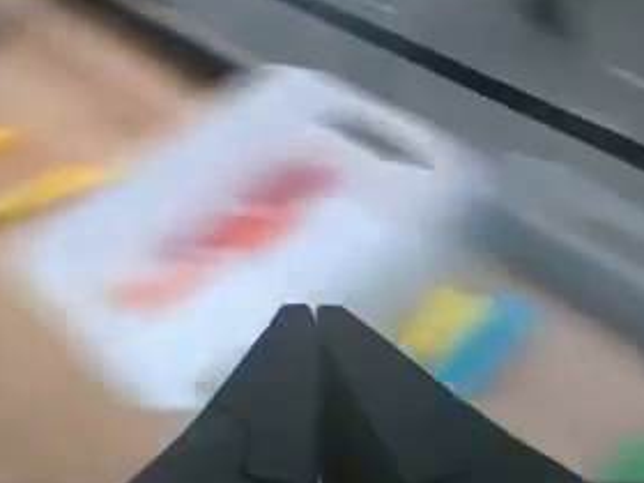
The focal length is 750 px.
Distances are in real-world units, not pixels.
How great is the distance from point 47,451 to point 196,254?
5.27 inches

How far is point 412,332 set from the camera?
382 mm

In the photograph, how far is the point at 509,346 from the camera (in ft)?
1.283

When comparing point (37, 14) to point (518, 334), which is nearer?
point (518, 334)

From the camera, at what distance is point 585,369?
0.383 metres

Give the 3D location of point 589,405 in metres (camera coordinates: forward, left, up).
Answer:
(0.371, -0.125, -0.077)

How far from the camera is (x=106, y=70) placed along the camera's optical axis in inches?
22.19

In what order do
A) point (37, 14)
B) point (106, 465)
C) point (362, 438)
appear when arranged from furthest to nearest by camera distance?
point (37, 14)
point (106, 465)
point (362, 438)

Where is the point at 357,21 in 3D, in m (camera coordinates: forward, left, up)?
(2.238, -0.100, 0.658)

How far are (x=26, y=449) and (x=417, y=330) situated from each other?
0.204m

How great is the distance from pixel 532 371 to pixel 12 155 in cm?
36.5

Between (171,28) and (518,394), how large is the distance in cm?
37.6

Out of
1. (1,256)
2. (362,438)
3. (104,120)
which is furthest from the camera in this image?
(104,120)

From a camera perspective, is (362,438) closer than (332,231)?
Yes

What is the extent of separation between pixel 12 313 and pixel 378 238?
0.216m

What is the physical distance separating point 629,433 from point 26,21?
0.547 m

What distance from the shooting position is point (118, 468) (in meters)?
0.358

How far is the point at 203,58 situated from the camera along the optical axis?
547 millimetres

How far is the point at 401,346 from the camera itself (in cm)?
37.6

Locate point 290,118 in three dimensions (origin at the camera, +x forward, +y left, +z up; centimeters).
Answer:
(43.2, 1.9, 7.1)

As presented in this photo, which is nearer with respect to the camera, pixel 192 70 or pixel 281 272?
pixel 281 272

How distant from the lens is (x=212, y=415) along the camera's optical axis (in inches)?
2.84

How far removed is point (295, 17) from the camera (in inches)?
90.71
